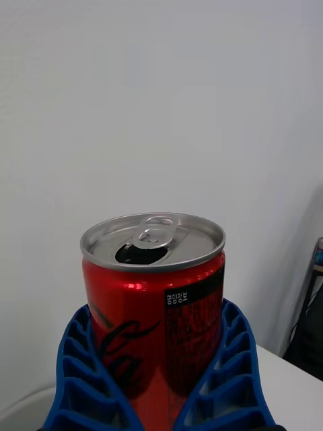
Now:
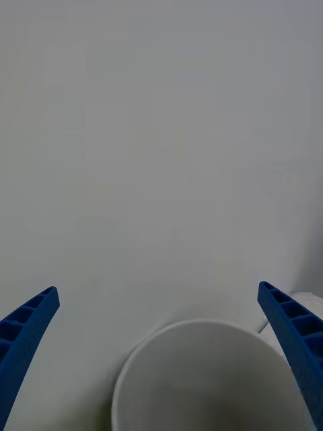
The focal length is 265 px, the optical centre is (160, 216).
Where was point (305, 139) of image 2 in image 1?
[250, 163]
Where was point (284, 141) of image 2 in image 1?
[228, 157]
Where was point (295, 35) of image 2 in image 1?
[249, 36]
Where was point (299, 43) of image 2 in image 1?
[253, 48]
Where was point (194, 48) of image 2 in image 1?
out of view
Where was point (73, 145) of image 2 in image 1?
out of view
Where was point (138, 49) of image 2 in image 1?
out of view
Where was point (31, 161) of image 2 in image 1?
out of view
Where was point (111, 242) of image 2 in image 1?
out of view
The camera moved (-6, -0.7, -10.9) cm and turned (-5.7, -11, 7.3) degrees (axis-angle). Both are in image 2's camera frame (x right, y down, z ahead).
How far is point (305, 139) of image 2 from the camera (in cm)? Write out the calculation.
Match in image 1: (250, 163)
Lens distortion: small
Without the rotation = (250, 163) rotated by (5.7, 11, -7.3) degrees = (305, 113)
Disparity in y = 113 − 139 = -26 px
Pixels from centre = 113 − 216 = -103 px
Depth = (focal length × move down − pixels from centre × move ahead) / disparity = (265 × (-0.7) − (-103) × (-10.9)) / (-26) = (-185.5 − 1122.7) / (-26) = -1308.2 / (-26) = 50.3 cm
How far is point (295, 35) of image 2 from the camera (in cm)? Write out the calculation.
Match in image 1: (249, 36)
Lens distortion: small
Without the rotation = (249, 36) rotated by (5.7, 11, -7.3) degrees = (290, -39)
Disparity in y = -39 − 35 = -74 px
Pixels from centre = -39 − 216 = -255 px
Depth = (focal length × move down − pixels from centre × move ahead) / disparity = (265 × (-0.7) − (-255) × (-10.9)) / (-74) = (-185.5 − 2779.5) / (-74) = -2965 / (-74) = 40.1 cm
